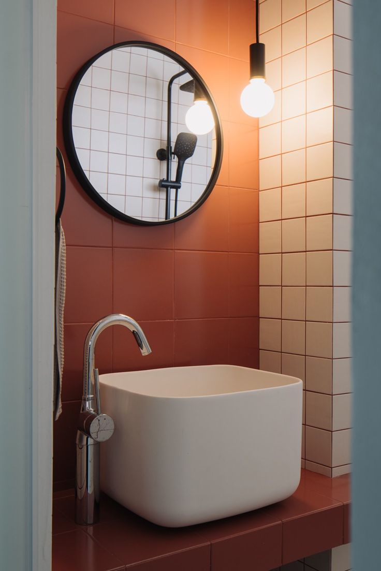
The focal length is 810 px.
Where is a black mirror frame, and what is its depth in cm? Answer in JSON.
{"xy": [75, 157], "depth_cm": 193.3}
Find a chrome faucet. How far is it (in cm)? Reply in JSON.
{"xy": [96, 421], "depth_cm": 170.3}
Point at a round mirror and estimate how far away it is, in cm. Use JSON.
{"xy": [142, 134], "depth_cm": 205.3}
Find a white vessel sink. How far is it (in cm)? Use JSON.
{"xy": [200, 442], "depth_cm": 166.1}
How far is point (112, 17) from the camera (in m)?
1.998
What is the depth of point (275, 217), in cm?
223.5
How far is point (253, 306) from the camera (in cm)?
228.8
